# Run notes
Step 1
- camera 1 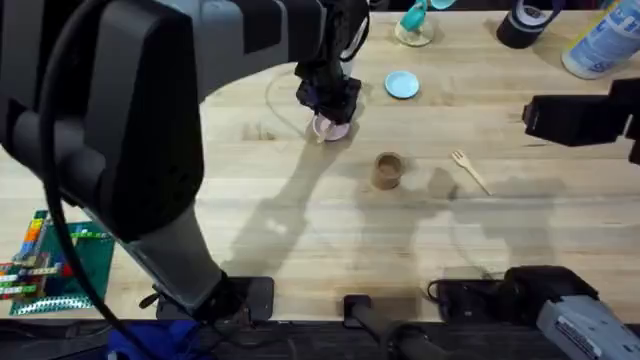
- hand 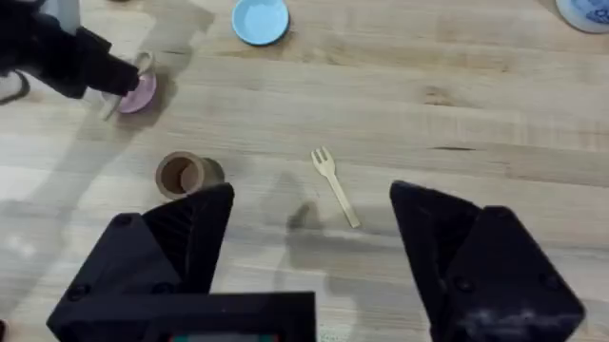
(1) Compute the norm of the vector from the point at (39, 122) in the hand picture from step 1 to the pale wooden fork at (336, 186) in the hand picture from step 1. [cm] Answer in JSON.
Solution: {"answer_cm": 41.9}
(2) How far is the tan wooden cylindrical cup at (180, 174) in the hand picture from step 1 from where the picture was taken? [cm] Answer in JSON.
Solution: {"answer_cm": 43.1}
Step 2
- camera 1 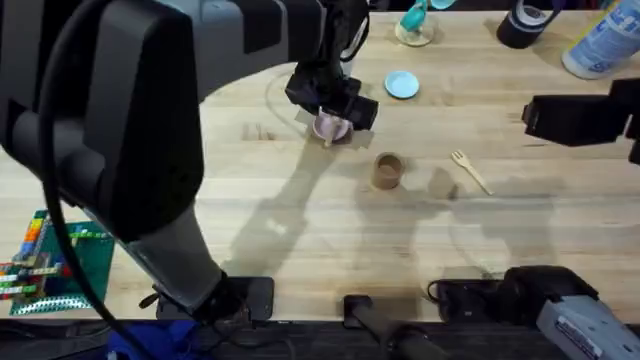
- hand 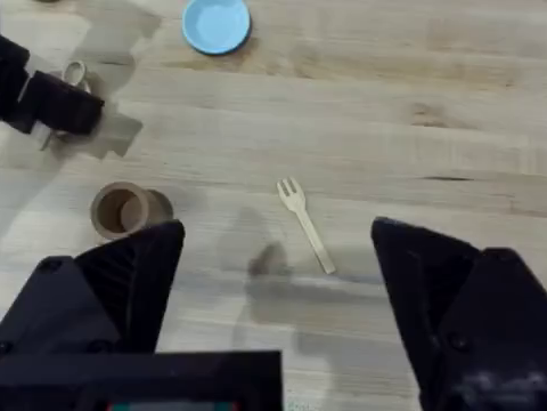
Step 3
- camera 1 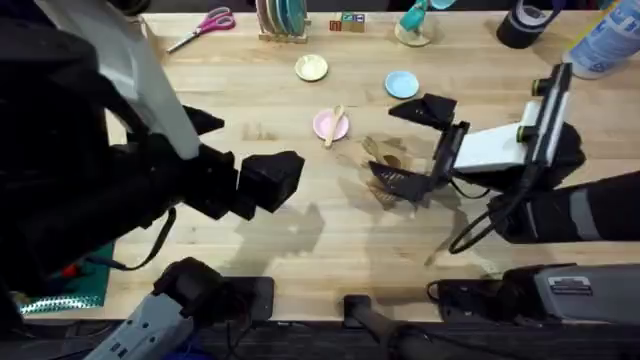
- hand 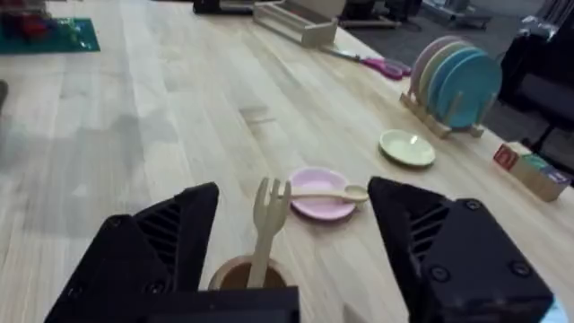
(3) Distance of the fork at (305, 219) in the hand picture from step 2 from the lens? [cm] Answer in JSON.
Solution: {"answer_cm": 45.0}
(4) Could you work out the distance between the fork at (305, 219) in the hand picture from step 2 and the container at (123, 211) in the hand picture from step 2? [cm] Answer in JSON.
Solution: {"answer_cm": 19.2}
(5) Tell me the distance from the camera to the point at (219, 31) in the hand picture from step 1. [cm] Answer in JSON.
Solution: {"answer_cm": 49.1}
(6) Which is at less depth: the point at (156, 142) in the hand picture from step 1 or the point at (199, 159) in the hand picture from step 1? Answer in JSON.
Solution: {"answer": "point at (199, 159) in the hand picture from step 1"}
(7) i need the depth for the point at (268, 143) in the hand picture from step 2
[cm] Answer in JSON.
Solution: {"answer_cm": 46.7}
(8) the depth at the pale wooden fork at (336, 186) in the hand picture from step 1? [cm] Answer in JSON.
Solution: {"answer_cm": 44.9}
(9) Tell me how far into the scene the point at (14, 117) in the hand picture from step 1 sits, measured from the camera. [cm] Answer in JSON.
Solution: {"answer_cm": 48.3}
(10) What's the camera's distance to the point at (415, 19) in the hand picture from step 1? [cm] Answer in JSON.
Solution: {"answer_cm": 48.4}
